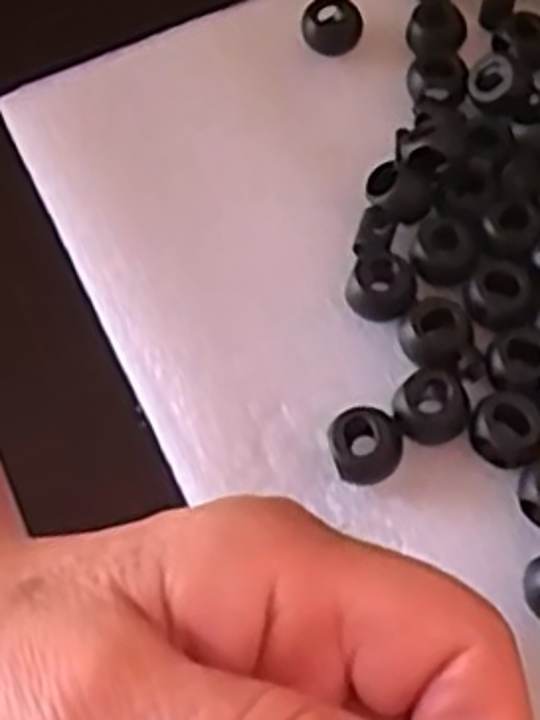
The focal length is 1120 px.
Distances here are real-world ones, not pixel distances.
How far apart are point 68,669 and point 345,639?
4.5cm

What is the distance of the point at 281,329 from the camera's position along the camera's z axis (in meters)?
0.29

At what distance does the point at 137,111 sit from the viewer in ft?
1.06

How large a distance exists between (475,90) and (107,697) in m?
0.19

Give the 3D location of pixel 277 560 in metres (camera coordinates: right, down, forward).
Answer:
(0.002, 0.033, 0.195)

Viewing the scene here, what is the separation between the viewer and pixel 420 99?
0.31 meters

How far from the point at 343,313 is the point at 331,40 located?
0.293 feet

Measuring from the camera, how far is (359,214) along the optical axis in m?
0.29

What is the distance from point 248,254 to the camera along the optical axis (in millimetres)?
302

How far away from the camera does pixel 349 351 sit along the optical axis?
282 mm

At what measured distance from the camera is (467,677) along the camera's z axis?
0.627 feet

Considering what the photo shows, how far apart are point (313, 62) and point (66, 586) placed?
18.3 centimetres

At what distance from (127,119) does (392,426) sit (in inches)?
4.85

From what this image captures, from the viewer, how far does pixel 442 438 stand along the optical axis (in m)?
0.26

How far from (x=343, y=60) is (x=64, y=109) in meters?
0.08

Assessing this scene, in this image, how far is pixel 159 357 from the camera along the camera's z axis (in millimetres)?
285

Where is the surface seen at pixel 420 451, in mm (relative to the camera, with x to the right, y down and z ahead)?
(35, 21, 266)

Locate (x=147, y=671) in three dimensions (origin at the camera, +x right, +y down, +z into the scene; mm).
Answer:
(-19, 47, 183)
